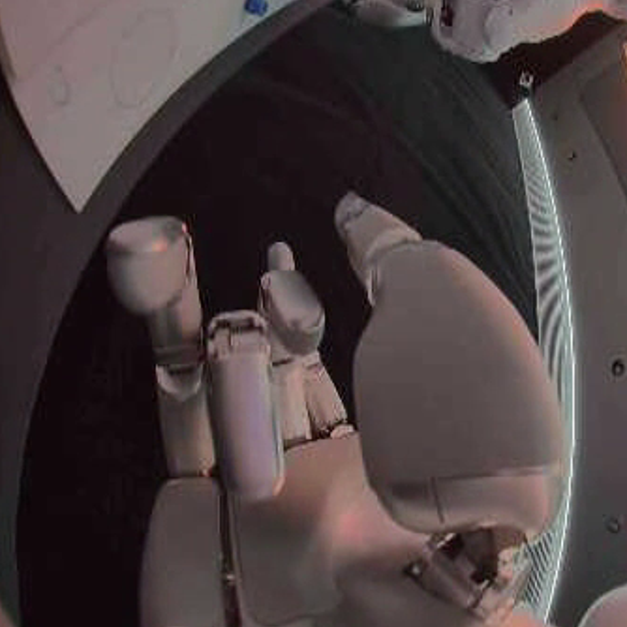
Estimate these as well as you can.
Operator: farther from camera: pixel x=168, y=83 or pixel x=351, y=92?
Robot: pixel x=351, y=92
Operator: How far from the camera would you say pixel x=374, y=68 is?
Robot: about 92.0 cm
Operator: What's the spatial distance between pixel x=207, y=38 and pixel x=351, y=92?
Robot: about 84.2 cm
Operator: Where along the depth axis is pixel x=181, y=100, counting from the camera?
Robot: about 21.8 cm
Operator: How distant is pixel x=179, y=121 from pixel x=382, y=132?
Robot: about 84.1 cm
